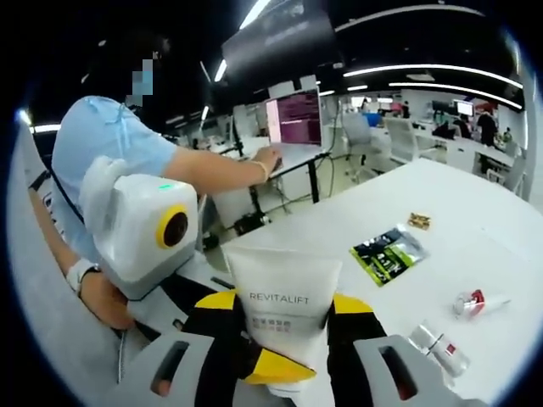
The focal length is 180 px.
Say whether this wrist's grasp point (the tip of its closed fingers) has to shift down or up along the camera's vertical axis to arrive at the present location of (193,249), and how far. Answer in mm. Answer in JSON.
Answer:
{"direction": "up", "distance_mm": 26}

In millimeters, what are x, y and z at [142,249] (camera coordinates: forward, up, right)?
(71, -19, -72)

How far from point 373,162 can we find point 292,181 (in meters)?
1.25

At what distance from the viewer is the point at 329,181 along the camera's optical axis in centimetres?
251.9

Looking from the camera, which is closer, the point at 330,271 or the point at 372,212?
the point at 330,271

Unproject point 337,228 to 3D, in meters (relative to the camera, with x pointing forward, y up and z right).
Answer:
(0.431, -0.039, 0.135)

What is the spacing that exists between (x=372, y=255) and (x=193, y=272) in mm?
325

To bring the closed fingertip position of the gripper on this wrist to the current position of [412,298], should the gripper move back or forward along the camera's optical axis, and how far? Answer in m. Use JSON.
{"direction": "forward", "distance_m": 0.090}

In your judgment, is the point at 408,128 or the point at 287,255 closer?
the point at 287,255

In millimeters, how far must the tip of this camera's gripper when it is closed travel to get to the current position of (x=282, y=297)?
45

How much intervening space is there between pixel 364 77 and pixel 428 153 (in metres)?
4.17

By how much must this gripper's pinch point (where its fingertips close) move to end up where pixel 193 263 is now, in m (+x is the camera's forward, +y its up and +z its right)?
(0.002, 0.014, -0.084)

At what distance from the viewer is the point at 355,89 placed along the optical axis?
399.7 centimetres

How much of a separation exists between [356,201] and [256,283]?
19.94 inches

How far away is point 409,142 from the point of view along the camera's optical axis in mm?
1382

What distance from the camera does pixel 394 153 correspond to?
67.04 inches

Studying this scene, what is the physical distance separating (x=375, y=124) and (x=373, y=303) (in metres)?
2.84

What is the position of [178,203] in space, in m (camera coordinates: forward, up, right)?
(0.089, 0.005, -0.059)

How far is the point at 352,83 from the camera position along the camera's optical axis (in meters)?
3.92

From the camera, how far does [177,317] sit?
81 millimetres

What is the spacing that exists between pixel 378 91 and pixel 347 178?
3770 mm

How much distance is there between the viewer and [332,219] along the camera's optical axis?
0.47 m

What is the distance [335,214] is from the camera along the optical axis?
1.610 ft

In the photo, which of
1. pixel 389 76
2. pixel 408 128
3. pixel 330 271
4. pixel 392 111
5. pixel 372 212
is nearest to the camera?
pixel 330 271

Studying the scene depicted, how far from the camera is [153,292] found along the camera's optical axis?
8.3 centimetres

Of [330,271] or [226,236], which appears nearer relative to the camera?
[330,271]

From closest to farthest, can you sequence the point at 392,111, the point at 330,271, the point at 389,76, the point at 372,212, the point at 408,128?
the point at 330,271
the point at 372,212
the point at 408,128
the point at 389,76
the point at 392,111
